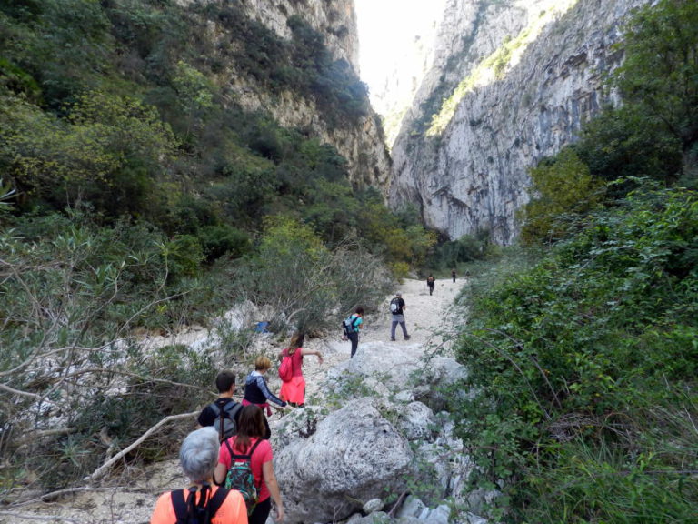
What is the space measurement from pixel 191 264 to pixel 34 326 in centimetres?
586

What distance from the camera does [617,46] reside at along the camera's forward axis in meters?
9.95

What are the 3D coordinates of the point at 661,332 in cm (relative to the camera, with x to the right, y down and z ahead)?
(227, 51, 248)

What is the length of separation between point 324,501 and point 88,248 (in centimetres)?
349

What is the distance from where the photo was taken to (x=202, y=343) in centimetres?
484

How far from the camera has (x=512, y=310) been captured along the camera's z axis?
3.61 meters

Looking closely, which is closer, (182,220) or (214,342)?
(214,342)

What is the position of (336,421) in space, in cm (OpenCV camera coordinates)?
(-11, 141, 301)

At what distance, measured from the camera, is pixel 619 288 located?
3.06 m

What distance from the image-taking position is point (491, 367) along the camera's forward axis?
278 cm

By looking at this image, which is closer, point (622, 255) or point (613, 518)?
point (613, 518)

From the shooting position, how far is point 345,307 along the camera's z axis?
10.4 m

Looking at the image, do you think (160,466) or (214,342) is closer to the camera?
(160,466)

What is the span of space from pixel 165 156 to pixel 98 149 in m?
5.55

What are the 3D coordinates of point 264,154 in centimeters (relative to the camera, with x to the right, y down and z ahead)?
(-609, -772, 2442)

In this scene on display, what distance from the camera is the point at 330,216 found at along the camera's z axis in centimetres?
1992

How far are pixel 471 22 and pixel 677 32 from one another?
227ft

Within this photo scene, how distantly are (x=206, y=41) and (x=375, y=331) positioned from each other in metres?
26.7

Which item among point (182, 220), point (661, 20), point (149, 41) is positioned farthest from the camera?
point (149, 41)

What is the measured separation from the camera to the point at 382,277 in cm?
1555

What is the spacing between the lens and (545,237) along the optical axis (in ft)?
32.4

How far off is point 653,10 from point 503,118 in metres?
36.1

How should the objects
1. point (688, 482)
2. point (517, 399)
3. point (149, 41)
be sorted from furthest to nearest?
point (149, 41), point (517, 399), point (688, 482)
